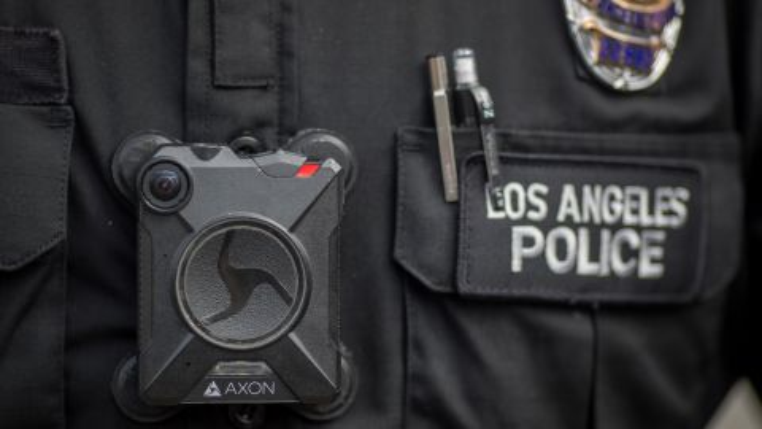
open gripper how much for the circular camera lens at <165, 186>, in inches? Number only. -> 0.7
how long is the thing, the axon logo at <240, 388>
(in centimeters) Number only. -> 2.4
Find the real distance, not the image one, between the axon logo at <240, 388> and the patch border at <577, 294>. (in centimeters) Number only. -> 14.3
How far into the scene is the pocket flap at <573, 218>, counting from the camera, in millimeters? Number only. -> 609
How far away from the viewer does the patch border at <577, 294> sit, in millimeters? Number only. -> 613
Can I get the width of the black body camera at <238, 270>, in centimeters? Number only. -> 6.8
